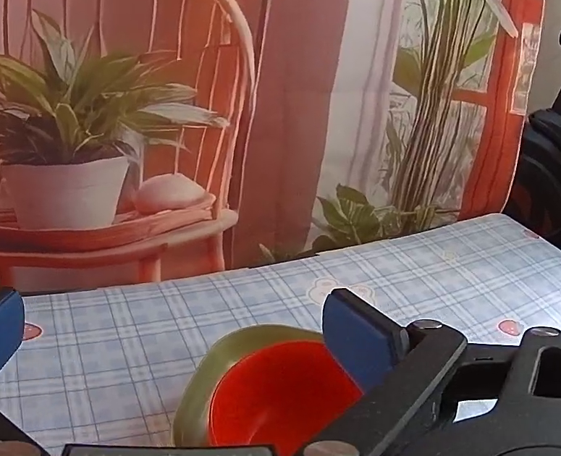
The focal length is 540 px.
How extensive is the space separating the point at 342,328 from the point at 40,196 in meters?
0.51

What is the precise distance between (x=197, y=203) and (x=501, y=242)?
0.39 m

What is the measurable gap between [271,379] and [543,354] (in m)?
0.27

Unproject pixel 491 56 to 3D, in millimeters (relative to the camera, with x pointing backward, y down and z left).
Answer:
(-757, -247, -332)

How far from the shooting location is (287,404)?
34.6 centimetres

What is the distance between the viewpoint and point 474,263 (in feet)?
1.99

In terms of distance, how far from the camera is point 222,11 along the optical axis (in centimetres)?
54.5

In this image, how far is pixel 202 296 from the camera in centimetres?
50.6

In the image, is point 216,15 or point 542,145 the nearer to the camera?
point 216,15

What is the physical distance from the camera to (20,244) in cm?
58.2

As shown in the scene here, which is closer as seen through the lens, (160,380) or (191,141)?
(160,380)

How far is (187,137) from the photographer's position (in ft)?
2.01

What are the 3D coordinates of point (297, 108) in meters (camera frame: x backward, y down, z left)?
(-0.663, -0.147, -0.022)

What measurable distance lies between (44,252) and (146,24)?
0.961 feet

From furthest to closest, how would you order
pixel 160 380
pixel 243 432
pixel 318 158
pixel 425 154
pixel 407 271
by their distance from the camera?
pixel 425 154
pixel 318 158
pixel 407 271
pixel 160 380
pixel 243 432

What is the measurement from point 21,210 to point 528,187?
34.86 inches

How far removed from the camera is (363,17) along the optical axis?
631 mm

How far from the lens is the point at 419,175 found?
0.82 meters

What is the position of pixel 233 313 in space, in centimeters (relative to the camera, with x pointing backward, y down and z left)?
(-48.9, 7.7, 4.1)

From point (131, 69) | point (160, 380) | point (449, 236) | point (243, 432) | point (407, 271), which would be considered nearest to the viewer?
point (243, 432)

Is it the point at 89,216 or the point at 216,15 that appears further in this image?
the point at 89,216

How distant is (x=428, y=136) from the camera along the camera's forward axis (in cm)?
78.4

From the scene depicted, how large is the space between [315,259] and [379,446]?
1.719ft
